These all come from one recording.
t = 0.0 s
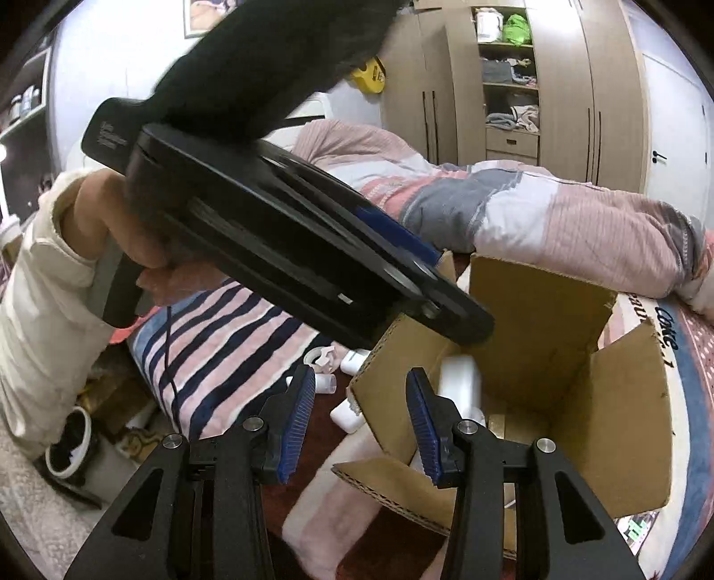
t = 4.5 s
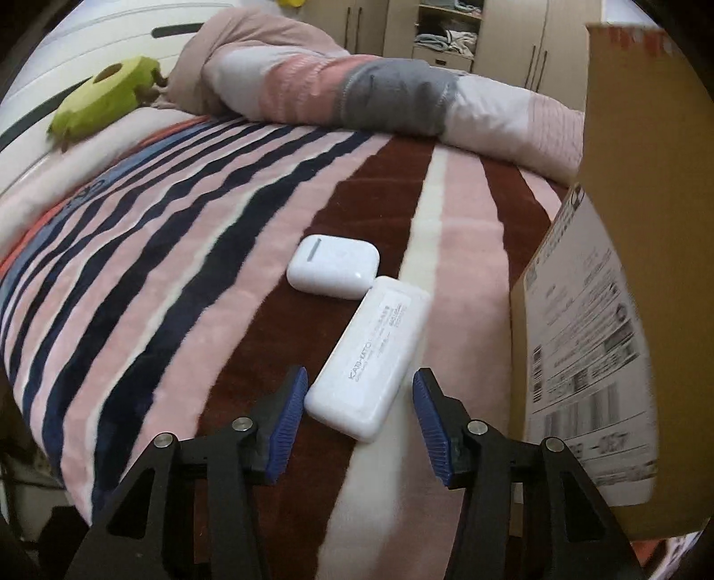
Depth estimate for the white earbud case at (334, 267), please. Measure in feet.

0.5 ft

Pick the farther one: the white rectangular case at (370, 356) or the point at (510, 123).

the point at (510, 123)

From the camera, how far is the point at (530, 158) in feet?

1.2 ft

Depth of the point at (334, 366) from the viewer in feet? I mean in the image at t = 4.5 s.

0.4 ft

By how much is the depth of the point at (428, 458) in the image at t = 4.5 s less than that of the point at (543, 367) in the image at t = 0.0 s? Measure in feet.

0.4 ft

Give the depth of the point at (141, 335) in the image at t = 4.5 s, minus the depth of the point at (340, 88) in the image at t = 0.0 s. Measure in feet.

-4.5 ft

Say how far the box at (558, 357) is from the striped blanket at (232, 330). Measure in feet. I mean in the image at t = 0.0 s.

1.6 ft

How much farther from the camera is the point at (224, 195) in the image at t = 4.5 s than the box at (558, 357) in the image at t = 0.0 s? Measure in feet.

0.1 ft

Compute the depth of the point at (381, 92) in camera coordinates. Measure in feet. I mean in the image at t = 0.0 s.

5.9 ft

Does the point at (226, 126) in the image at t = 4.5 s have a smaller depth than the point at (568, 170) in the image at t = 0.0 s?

yes

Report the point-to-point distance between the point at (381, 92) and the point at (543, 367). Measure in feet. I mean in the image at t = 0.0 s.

8.0 ft

